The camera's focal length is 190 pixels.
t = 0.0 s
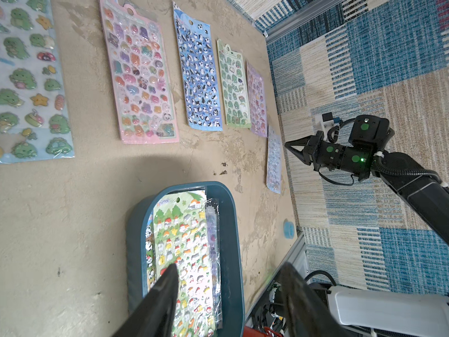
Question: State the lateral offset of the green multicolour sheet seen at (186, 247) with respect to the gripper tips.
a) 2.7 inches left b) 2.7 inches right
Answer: a

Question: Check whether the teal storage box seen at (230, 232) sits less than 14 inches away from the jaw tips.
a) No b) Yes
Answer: b

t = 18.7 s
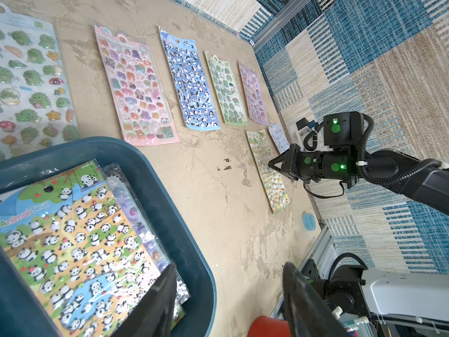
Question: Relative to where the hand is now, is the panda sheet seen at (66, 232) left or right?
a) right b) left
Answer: b

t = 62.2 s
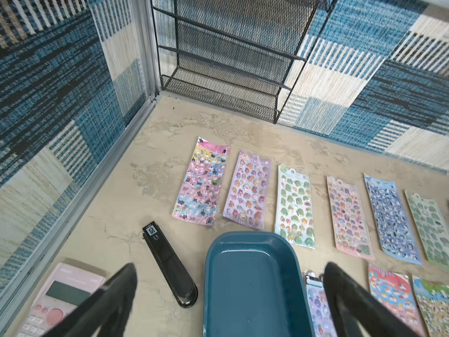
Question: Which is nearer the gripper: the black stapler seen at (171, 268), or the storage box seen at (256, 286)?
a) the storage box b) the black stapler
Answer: b

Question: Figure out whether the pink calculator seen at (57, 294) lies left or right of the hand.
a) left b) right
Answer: a

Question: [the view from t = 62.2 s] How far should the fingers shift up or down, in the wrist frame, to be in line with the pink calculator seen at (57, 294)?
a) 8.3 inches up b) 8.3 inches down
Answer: b

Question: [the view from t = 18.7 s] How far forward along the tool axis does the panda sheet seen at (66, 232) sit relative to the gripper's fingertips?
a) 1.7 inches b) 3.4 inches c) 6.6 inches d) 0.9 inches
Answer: b

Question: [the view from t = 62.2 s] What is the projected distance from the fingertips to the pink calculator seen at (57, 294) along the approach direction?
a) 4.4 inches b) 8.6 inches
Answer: a

